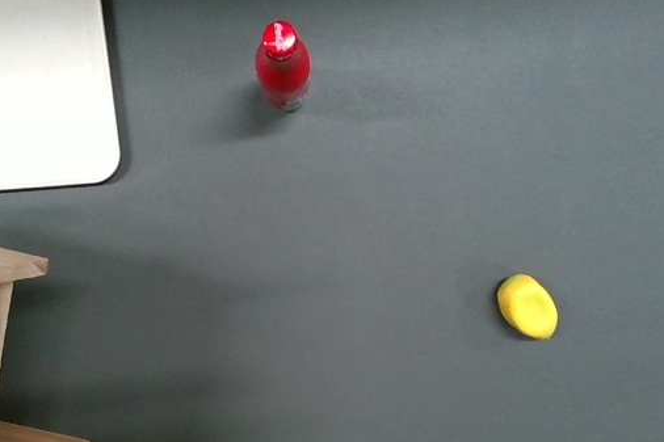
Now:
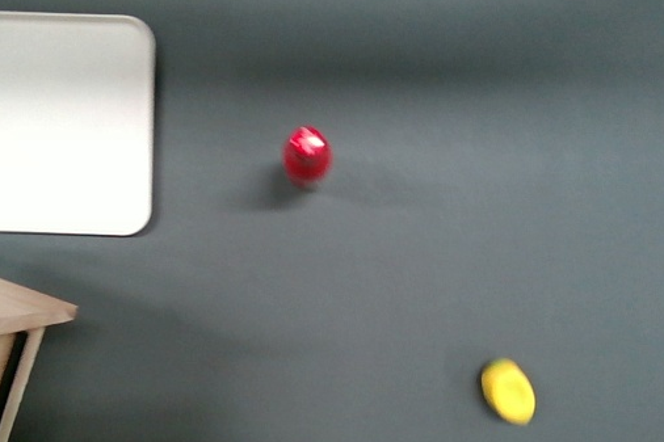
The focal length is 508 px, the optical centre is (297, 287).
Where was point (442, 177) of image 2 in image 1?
[437, 79]
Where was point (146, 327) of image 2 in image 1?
[133, 280]
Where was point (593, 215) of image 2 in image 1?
[607, 104]
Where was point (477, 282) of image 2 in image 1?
[484, 192]
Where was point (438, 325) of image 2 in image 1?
[446, 244]
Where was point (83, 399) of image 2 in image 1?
[77, 363]
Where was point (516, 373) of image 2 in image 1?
[534, 287]
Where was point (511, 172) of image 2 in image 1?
[512, 65]
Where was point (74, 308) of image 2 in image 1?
[44, 261]
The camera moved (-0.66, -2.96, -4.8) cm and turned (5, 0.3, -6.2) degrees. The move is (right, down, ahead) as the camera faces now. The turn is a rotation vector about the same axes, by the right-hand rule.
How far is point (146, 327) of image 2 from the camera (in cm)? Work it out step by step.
In image 1: (133, 280)
Lens distortion: small
Without the rotation = (133, 280) rotated by (-5, -0.3, 6.2) degrees = (129, 306)
Shift in y = 306 - 327 = -21 px
Pixels from centre = 306 - 287 = 19 px
Depth = (focal length × move down - pixels from centre × move ahead) / shift = (508 × (-2.96) - 19 × (-4.8)) / (-21) = (-1503.68 - (-91.2)) / (-21) = -1412.48 / (-21) = 67.3 cm
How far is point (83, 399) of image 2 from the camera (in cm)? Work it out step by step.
In image 1: (77, 363)
Lens distortion: small
Without the rotation = (77, 363) rotated by (-5, -0.3, 6.2) degrees = (61, 384)
Shift in x = 61 - 83 = -22 px
Pixels from centre = 61 - 297 = -236 px
Depth = (focal length × move right - pixels from centre × move ahead) / shift = (508 × (-0.66) - (-236) × (-4.8)) / (-22) = (-335.28 - 1132.8) / (-22) = -1468.08 / (-22) = 66.7 cm
